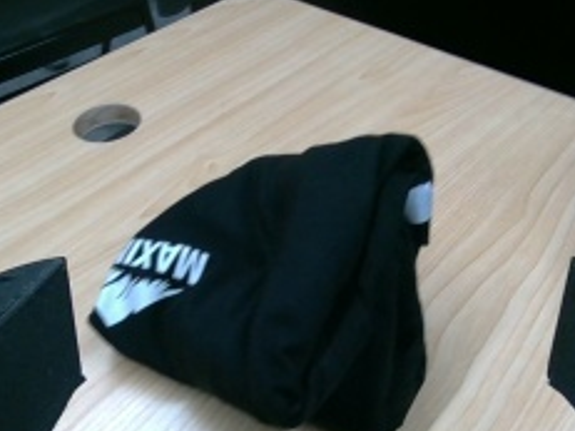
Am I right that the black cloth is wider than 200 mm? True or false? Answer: False.
